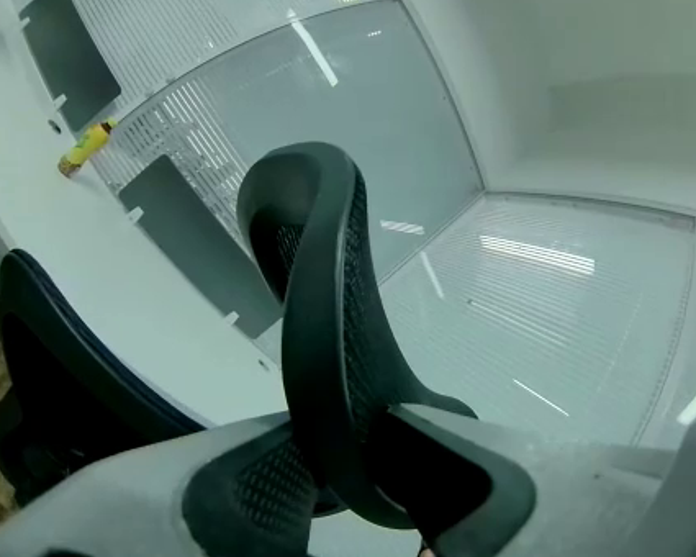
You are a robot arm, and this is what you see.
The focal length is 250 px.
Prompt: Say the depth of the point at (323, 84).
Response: Roughly 944 millimeters from the viewpoint.

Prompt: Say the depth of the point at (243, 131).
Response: Roughly 875 millimeters from the viewpoint.

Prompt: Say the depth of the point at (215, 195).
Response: Roughly 892 millimeters from the viewpoint.

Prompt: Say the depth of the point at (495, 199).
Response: Roughly 1392 millimeters from the viewpoint.

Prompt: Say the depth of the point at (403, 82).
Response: Roughly 1086 millimeters from the viewpoint.

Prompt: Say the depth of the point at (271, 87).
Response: Roughly 865 millimeters from the viewpoint.

